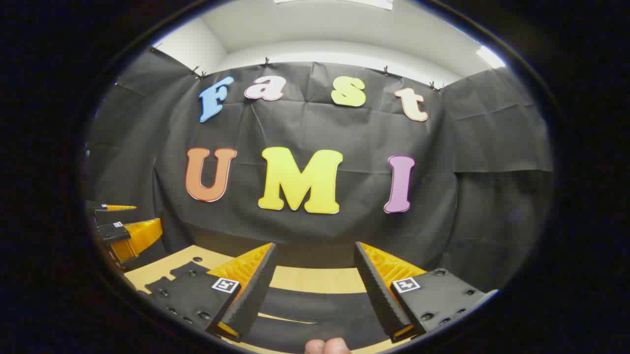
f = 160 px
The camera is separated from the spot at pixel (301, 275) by 60.9 cm.
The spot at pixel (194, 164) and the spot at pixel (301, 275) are 78.3 cm apart.
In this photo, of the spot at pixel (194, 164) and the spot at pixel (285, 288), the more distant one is the spot at pixel (194, 164).
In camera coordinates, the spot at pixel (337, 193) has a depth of 67.1 cm.
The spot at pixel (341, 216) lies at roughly 65.8 cm from the camera.
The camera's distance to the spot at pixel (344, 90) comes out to 73.6 cm.
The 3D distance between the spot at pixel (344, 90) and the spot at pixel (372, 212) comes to 74.0 cm.
